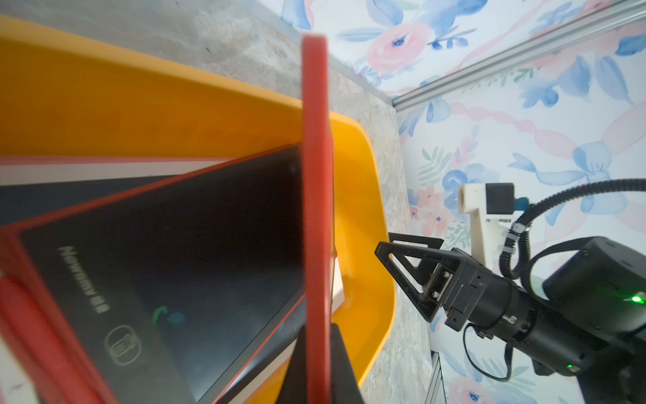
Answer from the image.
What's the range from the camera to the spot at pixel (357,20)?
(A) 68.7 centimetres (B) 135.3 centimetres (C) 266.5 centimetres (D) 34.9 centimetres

(D) 34.9 centimetres

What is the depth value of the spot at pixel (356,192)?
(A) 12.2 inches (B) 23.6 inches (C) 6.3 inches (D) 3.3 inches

(A) 12.2 inches

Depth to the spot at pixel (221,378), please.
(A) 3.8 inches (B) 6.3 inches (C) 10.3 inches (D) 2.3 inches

(B) 6.3 inches

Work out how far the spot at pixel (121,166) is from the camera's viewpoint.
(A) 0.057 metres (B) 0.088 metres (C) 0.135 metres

(C) 0.135 metres

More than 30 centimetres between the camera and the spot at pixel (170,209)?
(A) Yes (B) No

(B) No

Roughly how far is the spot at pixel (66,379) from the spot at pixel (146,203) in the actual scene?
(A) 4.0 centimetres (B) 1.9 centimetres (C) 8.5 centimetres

(C) 8.5 centimetres

